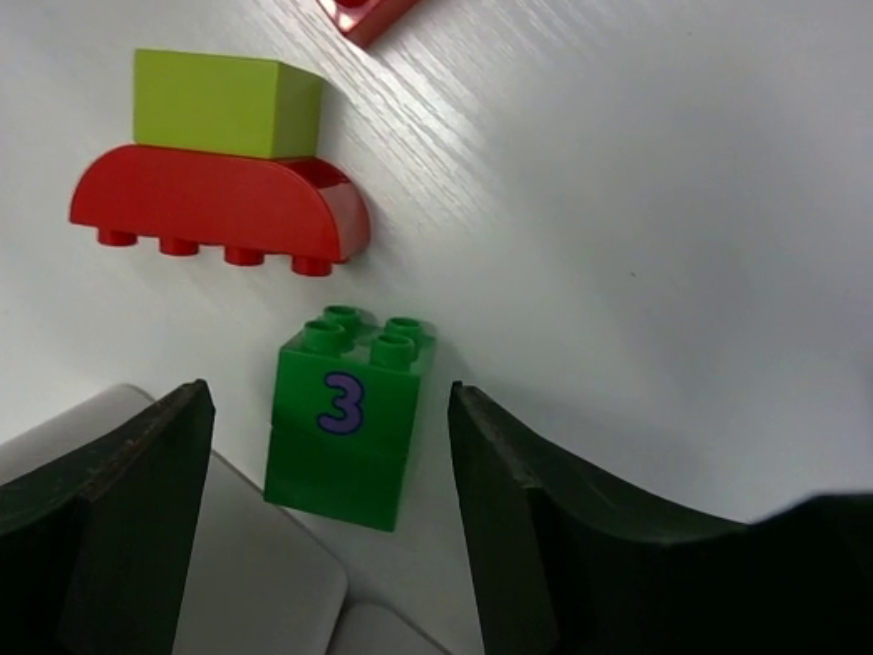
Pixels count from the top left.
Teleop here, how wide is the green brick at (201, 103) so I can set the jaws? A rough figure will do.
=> 2 centimeters.
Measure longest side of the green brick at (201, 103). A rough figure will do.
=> 4 centimeters.
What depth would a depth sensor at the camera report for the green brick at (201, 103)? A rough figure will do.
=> 13 centimeters.
